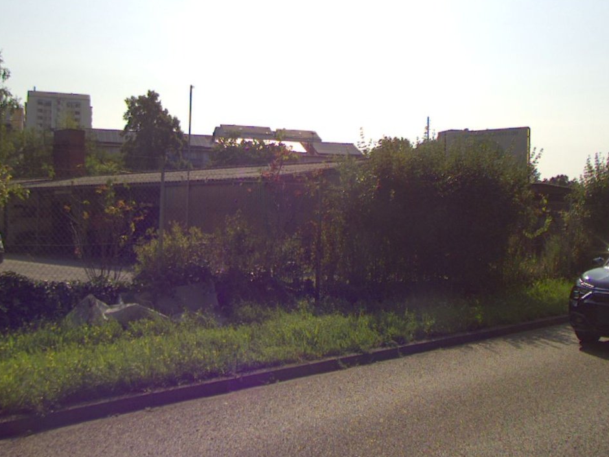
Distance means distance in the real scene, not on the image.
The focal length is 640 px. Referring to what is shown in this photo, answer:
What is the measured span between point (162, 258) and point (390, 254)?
4493 millimetres

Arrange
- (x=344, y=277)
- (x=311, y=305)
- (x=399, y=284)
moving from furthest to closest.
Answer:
(x=399, y=284), (x=344, y=277), (x=311, y=305)

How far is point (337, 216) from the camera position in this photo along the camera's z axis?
11.3m

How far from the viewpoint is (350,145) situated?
11412 millimetres

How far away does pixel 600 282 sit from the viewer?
9.04 metres

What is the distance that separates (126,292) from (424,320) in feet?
13.5

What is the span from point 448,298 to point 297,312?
3859 mm

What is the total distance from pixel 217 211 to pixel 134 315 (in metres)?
12.2

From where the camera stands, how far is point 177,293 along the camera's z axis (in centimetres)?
882

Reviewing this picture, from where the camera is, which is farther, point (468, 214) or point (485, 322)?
point (468, 214)

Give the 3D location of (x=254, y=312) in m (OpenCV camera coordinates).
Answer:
(-0.68, 1.08, 8.61)

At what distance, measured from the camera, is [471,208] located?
13339mm

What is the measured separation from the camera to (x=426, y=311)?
31.2 ft

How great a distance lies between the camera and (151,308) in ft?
26.8

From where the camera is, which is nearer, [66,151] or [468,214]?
[468,214]

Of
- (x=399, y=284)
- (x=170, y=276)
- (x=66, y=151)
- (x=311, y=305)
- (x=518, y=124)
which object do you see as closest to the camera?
(x=170, y=276)

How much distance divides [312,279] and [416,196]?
8.90 ft

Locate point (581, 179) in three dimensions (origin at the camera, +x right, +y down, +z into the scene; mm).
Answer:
(7275, -1268, 18036)

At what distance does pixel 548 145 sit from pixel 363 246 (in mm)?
5441

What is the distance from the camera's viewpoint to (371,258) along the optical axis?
1166cm

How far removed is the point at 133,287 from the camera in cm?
843

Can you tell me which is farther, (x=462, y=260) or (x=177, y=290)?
(x=462, y=260)

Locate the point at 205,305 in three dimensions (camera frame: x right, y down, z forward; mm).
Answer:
(-1404, 1057, 9047)
